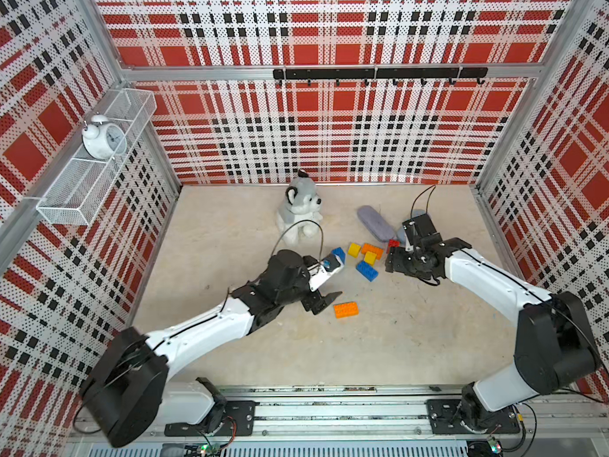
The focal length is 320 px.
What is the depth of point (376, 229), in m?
1.06
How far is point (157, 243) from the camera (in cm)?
113.0
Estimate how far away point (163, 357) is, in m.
0.44
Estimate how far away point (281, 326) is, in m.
0.89
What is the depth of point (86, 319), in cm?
78.6
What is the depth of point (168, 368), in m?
0.43
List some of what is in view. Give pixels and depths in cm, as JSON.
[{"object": "long orange lego brick", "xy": [342, 309], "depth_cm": 90.6}, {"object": "white wire mesh shelf", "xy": [76, 197], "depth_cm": 69.5}]
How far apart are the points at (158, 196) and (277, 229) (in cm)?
45.5
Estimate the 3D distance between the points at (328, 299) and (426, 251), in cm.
24.1
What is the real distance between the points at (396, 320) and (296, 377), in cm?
31.2
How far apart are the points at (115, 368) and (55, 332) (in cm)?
40.4
